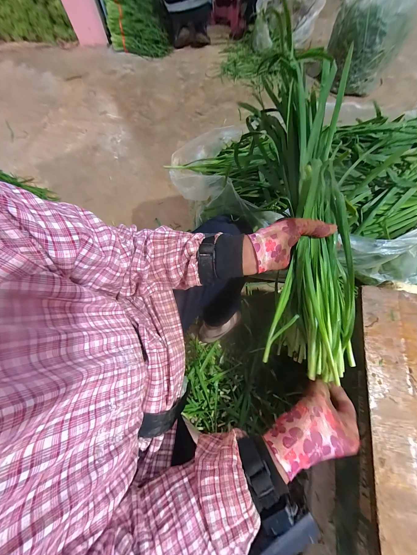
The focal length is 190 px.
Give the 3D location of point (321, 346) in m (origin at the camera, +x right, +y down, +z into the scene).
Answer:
(0.167, 0.101, 0.286)

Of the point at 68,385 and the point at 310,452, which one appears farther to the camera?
the point at 310,452

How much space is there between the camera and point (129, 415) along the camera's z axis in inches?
9.08

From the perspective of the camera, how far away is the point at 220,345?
2.347 ft

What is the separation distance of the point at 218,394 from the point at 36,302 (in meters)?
0.604

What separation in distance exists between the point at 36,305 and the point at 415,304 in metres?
0.596

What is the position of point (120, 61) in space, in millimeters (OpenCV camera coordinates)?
(-833, -2040, 1790)

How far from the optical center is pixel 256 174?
47.6 cm

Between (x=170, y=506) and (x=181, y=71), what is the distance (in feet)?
7.809

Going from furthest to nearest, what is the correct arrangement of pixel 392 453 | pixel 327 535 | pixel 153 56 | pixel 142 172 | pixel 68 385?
pixel 153 56
pixel 142 172
pixel 327 535
pixel 392 453
pixel 68 385

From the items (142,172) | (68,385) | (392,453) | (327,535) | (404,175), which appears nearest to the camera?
(68,385)

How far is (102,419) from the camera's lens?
183 millimetres

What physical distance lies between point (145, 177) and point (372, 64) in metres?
1.623

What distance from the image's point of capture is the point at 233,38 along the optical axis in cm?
154.9

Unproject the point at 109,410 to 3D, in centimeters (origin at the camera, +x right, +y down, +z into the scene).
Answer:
(-9.9, 13.2, 19.3)

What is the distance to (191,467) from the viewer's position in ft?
0.828

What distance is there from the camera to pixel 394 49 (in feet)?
3.787

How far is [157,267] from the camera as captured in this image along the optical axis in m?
0.299

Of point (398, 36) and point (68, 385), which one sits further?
point (398, 36)

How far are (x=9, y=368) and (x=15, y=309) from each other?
0.046 m

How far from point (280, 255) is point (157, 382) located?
26.3cm

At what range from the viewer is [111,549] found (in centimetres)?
18.4

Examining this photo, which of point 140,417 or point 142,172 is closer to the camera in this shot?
point 140,417
